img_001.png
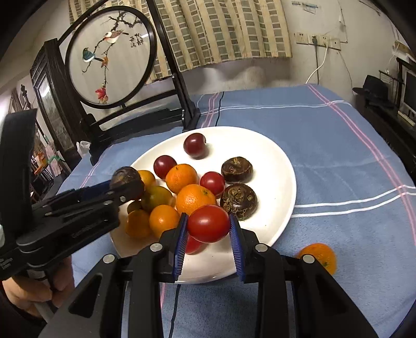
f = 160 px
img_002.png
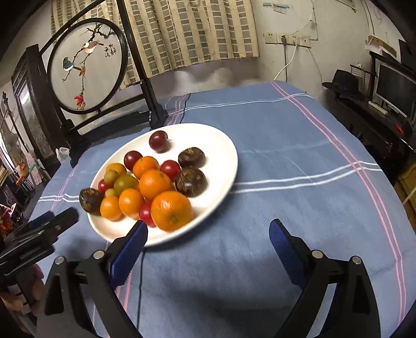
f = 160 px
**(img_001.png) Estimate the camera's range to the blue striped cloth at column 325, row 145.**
About 0.224 m.

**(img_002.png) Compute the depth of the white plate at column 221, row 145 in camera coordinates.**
About 0.254 m.

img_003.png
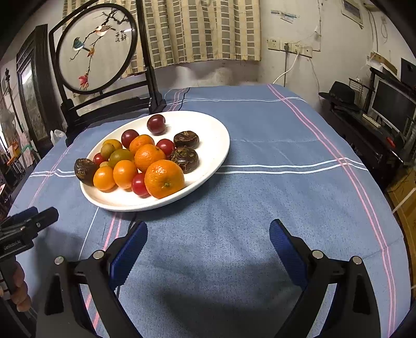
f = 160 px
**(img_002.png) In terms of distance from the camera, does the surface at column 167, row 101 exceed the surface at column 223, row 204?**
Yes.

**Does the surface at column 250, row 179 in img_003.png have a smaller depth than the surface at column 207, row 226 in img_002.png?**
No.

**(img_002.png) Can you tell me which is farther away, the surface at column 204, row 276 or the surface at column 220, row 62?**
The surface at column 220, row 62.

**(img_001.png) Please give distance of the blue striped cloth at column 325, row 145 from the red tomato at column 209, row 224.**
About 0.252 m.

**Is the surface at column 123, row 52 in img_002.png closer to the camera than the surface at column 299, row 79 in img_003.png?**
Yes.

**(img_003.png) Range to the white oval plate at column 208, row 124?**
About 0.287 m.

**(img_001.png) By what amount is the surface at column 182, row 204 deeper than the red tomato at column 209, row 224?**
About 0.060 m.

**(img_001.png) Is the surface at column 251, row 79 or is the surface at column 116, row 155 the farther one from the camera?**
The surface at column 251, row 79.

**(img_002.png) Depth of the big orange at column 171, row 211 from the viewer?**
About 0.148 m.

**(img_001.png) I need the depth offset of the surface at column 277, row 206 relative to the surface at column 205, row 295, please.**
About 0.036 m.

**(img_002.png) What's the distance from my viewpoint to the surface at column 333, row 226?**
About 0.139 m.

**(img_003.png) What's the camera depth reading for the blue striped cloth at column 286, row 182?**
About 0.202 m.

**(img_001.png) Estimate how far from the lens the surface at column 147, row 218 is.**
About 0.173 m.

